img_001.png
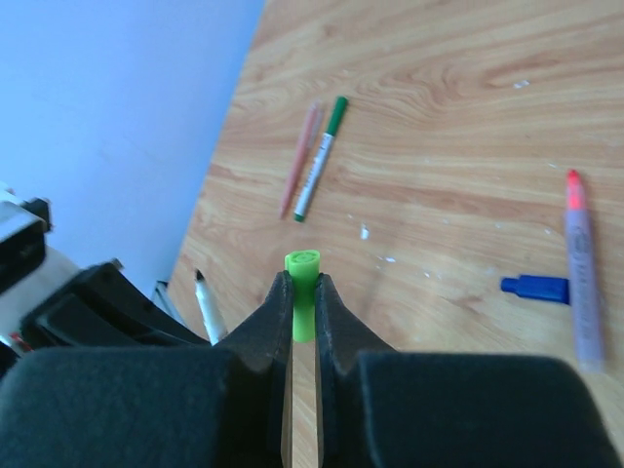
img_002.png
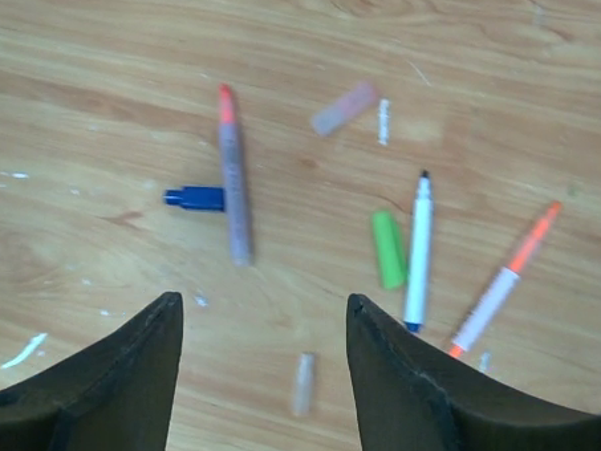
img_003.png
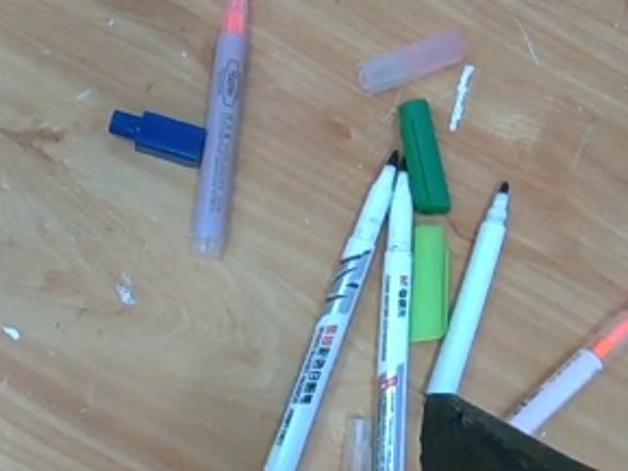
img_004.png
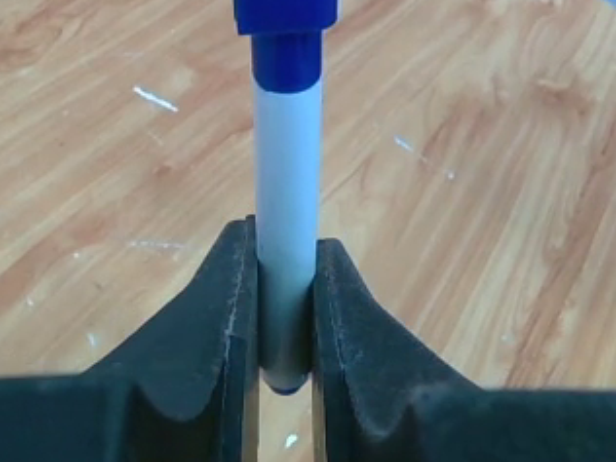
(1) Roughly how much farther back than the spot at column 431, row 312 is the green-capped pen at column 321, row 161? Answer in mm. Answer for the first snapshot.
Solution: 149
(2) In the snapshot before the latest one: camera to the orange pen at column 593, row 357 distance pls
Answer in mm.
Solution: 319
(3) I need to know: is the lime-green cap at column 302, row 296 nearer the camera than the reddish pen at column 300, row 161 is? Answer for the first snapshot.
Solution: yes
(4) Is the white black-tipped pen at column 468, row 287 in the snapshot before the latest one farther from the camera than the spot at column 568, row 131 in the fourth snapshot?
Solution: no
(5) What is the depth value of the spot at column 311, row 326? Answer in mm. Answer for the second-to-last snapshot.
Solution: 309
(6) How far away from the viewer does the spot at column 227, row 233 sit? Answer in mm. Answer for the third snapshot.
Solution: 307
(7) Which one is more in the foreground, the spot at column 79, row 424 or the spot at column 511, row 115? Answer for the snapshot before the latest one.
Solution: spot at column 79, row 424
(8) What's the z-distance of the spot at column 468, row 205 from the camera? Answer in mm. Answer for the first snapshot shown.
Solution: 259
